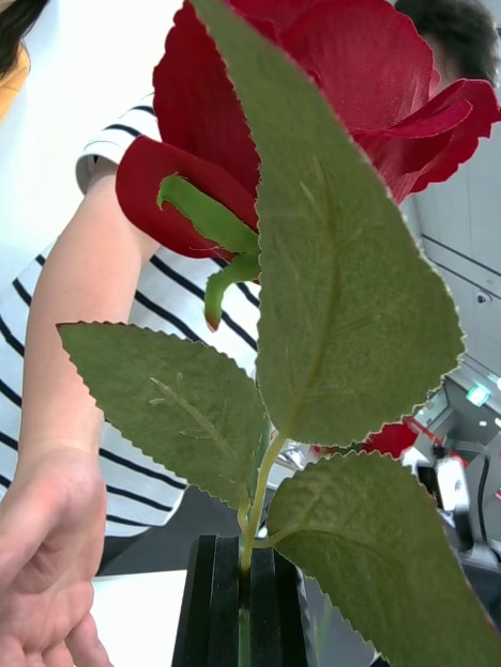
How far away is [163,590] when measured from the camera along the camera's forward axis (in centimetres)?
72.8

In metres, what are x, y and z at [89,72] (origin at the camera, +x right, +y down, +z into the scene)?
(-0.562, -0.915, 1.450)

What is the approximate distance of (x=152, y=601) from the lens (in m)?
0.689

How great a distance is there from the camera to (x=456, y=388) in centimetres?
516.1

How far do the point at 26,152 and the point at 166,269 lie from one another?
49.05 inches

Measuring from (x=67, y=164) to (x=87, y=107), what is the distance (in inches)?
8.48

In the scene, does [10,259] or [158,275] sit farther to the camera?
[10,259]

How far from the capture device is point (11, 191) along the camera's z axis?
1.497 metres

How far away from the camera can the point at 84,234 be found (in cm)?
42.1

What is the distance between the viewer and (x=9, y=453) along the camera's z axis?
0.546 m

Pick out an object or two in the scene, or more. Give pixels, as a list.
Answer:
- red flower [314,111]

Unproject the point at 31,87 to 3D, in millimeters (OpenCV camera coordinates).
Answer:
(-715, -809, 1356)

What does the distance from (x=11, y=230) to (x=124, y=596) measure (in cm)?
142.4

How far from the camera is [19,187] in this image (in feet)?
4.944

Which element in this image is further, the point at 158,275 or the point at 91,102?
the point at 91,102

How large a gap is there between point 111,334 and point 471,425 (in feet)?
18.938

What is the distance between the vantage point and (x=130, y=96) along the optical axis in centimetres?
159.2
